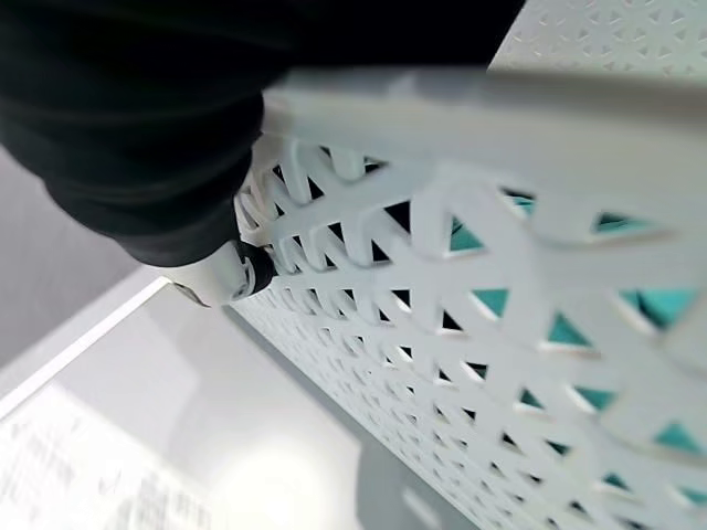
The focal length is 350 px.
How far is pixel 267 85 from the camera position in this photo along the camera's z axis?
0.065 meters

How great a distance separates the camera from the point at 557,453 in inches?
3.13

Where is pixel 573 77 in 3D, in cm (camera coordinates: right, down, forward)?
(2.8, -2.4, 4.1)

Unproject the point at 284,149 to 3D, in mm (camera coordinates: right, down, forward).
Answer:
(-11, -28, 76)

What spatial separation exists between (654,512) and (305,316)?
9.9 cm

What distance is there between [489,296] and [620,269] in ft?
0.068

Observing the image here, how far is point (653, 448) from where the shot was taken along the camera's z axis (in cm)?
6.1

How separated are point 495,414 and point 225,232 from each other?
0.078 metres

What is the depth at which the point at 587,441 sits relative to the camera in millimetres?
72

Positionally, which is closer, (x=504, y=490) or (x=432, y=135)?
(x=432, y=135)

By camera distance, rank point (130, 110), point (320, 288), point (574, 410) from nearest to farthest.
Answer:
point (130, 110)
point (574, 410)
point (320, 288)

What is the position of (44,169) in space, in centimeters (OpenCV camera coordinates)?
(-5.2, -2.0, 6.2)

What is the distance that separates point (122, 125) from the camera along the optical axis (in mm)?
55

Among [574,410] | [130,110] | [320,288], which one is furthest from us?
[320,288]

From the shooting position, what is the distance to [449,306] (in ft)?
0.225

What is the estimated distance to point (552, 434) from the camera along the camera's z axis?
75 millimetres

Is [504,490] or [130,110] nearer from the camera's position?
[130,110]

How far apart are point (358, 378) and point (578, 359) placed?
8.4cm

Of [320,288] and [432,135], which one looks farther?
[320,288]

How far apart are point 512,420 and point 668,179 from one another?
6.1 centimetres

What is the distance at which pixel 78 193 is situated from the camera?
0.066 meters

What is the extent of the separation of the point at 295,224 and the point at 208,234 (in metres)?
0.021

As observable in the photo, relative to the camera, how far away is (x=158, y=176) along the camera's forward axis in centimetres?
6.2
